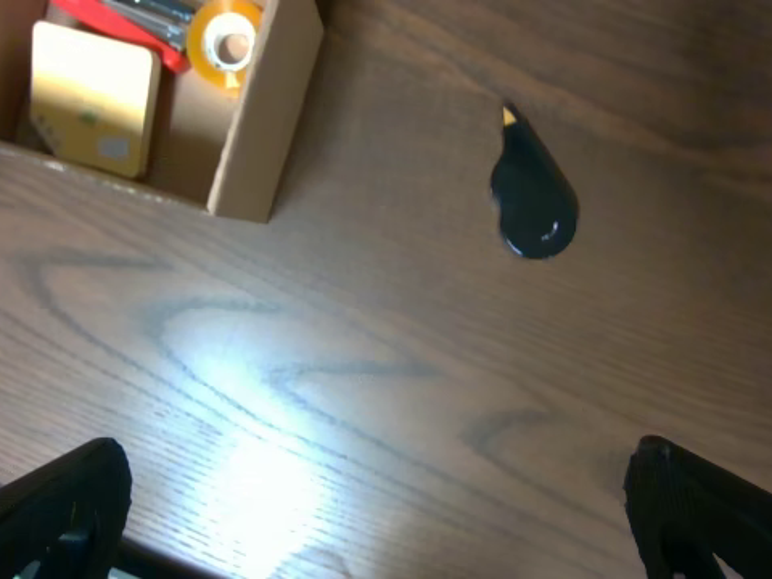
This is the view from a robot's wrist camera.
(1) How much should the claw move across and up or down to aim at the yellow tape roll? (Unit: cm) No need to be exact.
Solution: left 9; up 7
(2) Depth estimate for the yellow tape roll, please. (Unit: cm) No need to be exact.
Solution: 33
